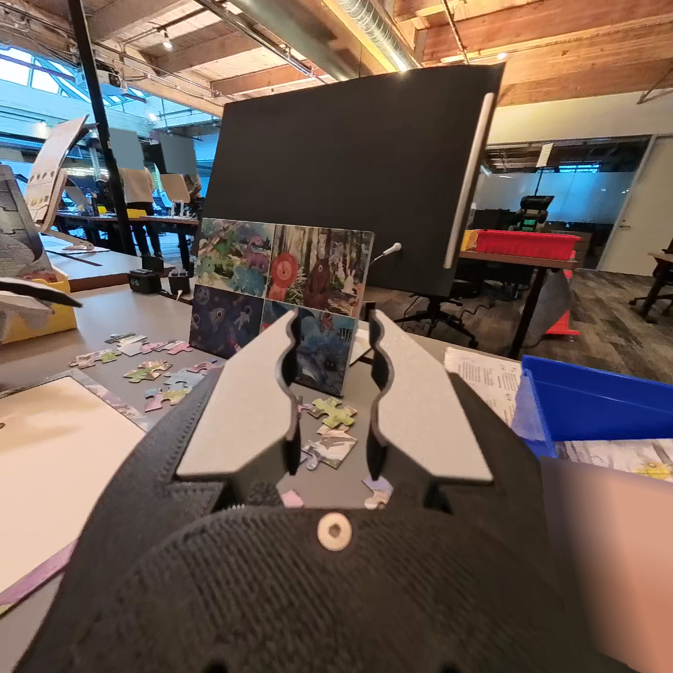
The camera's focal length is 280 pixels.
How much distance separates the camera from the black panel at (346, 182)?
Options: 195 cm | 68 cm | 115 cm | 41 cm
41 cm
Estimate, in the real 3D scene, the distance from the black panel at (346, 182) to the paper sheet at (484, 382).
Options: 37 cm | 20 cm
37 cm
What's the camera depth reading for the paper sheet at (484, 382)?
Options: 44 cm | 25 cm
44 cm
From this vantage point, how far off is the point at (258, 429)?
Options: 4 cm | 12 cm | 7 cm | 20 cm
7 cm
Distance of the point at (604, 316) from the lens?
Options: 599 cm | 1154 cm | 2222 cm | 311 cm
311 cm
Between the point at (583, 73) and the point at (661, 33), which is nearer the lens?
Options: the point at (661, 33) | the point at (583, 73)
the point at (661, 33)
